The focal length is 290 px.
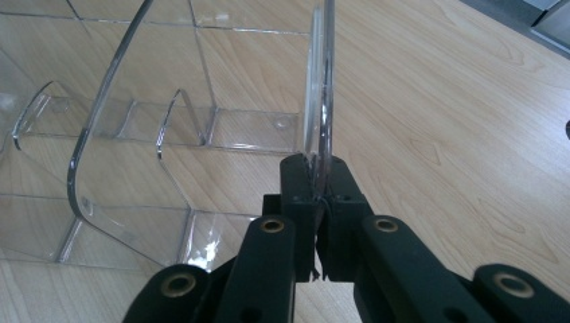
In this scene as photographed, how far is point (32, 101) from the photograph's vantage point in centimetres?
26.6

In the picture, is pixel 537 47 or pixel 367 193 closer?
pixel 367 193

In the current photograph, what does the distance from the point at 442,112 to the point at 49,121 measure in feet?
1.162

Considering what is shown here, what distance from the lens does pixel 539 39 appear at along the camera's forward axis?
4.129 feet

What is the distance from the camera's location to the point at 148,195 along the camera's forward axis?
22.2 cm

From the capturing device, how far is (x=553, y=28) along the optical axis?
126.0 cm

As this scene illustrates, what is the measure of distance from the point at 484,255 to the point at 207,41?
1.035 ft

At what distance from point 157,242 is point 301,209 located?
0.161m

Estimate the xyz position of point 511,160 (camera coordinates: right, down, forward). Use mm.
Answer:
(192, 0, 245)

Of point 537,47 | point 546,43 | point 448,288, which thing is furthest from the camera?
point 546,43

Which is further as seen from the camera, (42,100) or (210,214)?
(42,100)

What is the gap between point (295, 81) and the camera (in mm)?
285

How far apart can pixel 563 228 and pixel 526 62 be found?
0.603ft

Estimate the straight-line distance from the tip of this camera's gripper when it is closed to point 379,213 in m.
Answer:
0.127

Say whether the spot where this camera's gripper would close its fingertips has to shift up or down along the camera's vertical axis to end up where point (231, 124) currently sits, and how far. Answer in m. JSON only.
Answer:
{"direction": "up", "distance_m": 0.039}

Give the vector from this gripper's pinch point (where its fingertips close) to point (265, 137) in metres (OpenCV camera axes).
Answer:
(-0.025, -0.026, 0.138)

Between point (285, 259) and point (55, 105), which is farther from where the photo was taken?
point (55, 105)

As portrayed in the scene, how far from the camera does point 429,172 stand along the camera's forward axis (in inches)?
9.34

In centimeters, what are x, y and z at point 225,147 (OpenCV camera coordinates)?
(-5.0, -1.1, 24.5)

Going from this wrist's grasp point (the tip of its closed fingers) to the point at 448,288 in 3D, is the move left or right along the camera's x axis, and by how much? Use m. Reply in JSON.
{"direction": "right", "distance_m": 0.021}

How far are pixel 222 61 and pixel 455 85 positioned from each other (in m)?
0.233

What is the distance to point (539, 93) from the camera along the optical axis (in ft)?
0.932

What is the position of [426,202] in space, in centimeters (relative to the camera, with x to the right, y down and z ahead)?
(11.0, 3.2, 22.4)

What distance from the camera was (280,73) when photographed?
0.950 ft

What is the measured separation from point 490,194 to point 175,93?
283 mm

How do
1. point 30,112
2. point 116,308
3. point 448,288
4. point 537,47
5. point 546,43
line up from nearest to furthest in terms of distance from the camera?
point 448,288, point 116,308, point 30,112, point 537,47, point 546,43

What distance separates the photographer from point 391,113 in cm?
26.7
